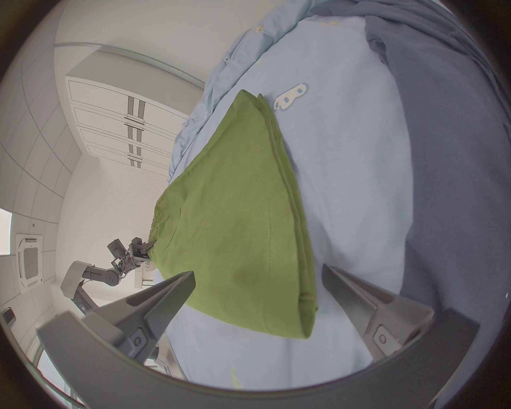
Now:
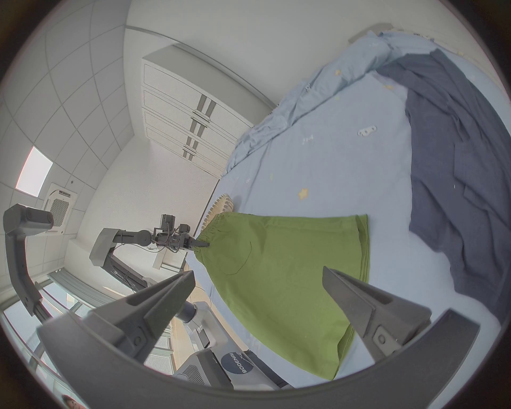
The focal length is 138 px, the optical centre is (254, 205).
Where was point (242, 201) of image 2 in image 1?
hidden
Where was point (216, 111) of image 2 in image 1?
[148, 111]
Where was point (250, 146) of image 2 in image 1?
[181, 145]
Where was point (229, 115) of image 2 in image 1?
[162, 111]
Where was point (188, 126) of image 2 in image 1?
[125, 134]
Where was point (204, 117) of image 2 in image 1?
[137, 120]
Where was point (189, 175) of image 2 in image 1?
[145, 182]
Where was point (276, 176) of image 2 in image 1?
hidden
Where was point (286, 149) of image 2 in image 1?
[202, 149]
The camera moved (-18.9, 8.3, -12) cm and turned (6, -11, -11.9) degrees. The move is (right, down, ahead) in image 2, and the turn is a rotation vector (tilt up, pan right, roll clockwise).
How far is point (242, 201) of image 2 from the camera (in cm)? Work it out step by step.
Match in image 1: hidden, so can't triangulate
Depth by eye ≈ 68.5 cm
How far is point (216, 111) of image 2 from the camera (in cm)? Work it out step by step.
Match in image 1: (148, 111)
Lens distortion: too large to triangulate
Depth by eye ≈ 130.9 cm
